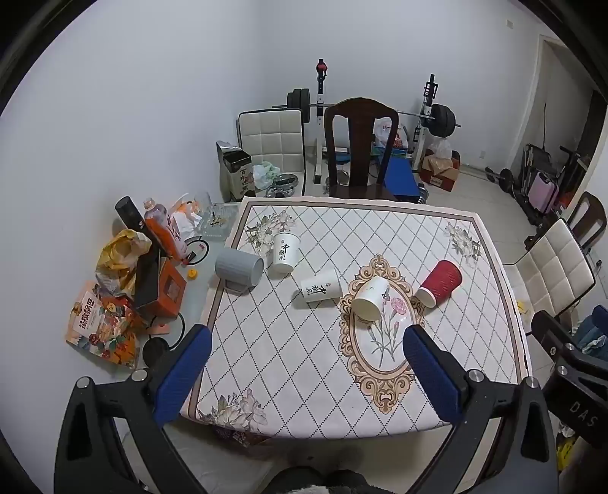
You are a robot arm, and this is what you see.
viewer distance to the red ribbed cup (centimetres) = 51
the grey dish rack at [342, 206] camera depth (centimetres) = Not in this picture
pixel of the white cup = [370, 298]
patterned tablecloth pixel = [380, 236]
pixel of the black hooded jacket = Not in view
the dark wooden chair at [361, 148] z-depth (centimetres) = 122
